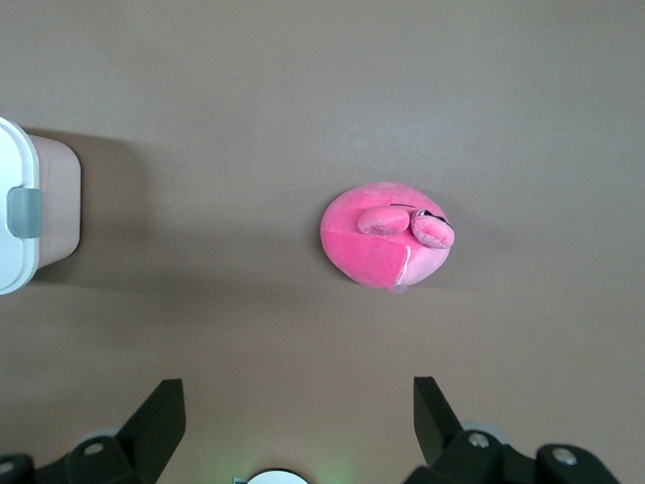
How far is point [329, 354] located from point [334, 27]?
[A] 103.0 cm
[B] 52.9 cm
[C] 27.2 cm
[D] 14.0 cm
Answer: B
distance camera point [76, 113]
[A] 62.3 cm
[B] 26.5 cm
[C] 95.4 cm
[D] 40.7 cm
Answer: A
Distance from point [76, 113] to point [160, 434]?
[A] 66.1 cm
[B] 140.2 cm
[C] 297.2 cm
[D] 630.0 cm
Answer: A
